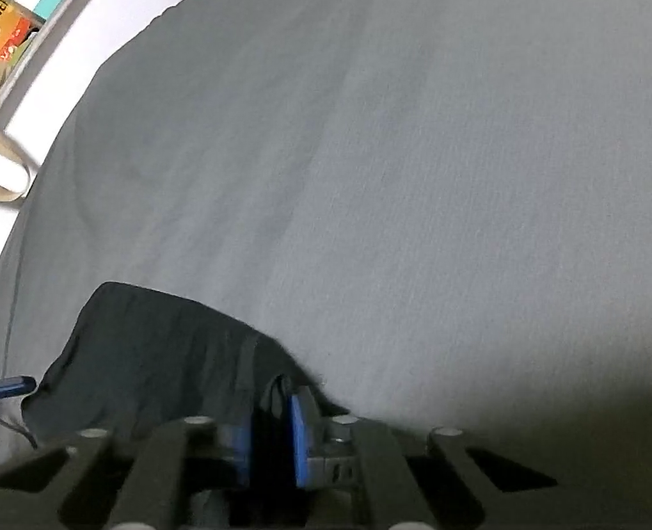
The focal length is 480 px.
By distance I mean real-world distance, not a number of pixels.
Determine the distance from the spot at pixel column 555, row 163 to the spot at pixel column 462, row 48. 8.3 cm
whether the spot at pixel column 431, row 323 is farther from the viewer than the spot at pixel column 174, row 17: no
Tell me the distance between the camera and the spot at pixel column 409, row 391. 15.2 cm
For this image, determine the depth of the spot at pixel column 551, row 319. 13.1 cm
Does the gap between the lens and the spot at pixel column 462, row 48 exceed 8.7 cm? yes
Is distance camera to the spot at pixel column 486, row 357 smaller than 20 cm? yes
